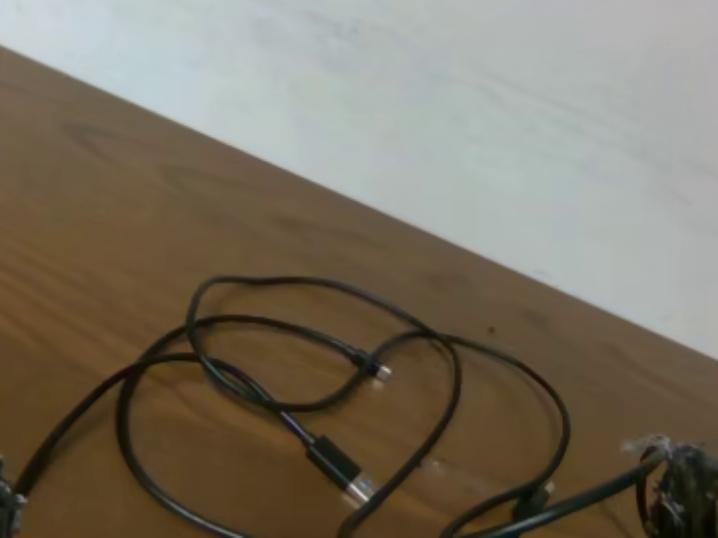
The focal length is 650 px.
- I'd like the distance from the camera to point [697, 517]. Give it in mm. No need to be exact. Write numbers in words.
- Eighty-one millimetres.
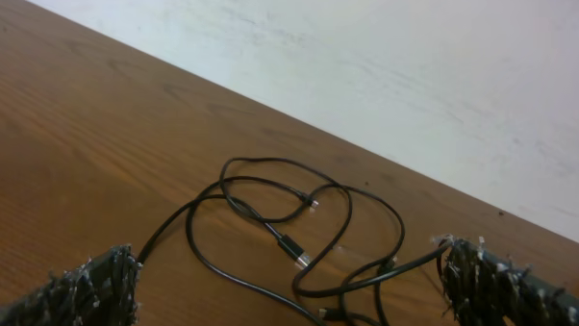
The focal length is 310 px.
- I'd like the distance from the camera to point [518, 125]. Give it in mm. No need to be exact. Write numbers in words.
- Five hundred thirty-nine millimetres.
